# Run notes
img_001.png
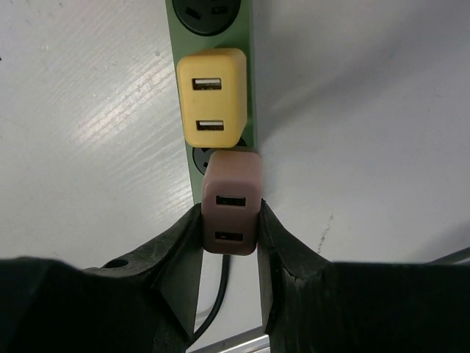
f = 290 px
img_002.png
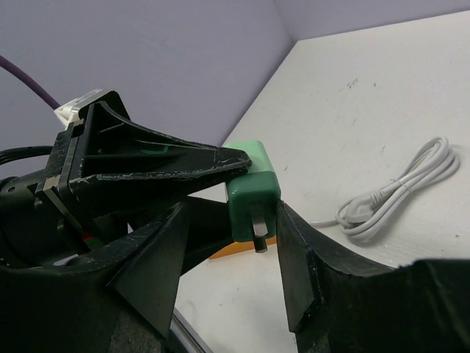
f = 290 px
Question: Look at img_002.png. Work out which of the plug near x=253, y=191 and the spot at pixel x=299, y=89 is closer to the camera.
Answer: The plug near x=253, y=191.

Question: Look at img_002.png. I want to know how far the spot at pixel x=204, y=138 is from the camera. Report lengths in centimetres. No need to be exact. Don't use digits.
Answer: Sixty-eight centimetres.

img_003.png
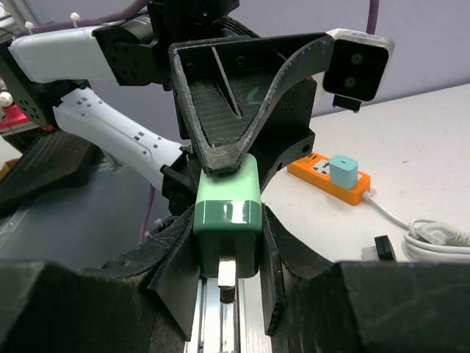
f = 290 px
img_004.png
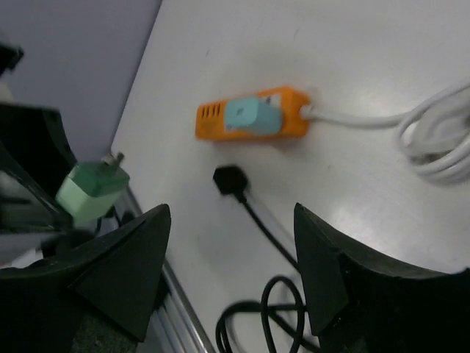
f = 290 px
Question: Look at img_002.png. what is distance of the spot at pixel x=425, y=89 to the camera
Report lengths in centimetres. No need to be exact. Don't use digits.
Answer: Forty-five centimetres.

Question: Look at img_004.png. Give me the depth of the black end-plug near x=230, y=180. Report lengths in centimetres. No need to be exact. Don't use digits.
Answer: Thirty-five centimetres.

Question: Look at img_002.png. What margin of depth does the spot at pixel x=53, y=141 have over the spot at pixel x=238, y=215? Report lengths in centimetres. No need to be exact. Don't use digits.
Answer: Thirty-four centimetres.

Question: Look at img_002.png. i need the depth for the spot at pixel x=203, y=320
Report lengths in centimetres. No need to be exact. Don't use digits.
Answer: Forty-five centimetres.

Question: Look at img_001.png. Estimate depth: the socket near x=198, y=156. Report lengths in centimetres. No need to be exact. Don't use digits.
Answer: Nineteen centimetres.

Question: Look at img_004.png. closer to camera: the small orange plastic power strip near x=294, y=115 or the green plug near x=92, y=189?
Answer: The green plug.

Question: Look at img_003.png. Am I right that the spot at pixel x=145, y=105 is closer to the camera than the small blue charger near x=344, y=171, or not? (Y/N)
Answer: N.

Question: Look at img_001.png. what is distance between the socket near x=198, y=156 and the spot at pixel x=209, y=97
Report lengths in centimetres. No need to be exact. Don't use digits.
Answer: Seven centimetres.

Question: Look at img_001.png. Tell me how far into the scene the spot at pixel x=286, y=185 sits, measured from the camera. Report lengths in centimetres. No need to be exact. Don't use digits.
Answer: Twenty-three centimetres.

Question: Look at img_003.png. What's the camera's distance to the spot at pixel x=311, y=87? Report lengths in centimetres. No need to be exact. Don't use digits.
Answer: Twenty-one centimetres.

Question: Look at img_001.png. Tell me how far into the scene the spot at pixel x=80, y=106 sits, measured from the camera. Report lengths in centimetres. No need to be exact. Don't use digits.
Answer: Twenty-one centimetres.

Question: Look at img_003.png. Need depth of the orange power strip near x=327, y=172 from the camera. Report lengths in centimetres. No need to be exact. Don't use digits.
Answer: Fifty centimetres.

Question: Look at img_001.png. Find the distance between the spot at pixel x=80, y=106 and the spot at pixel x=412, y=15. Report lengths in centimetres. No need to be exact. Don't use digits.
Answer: Twenty-three centimetres.

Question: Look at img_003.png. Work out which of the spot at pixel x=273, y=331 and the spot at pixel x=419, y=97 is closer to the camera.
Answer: The spot at pixel x=273, y=331.

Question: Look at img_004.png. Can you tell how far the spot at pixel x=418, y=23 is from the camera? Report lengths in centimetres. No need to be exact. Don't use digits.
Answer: Twenty-four centimetres.

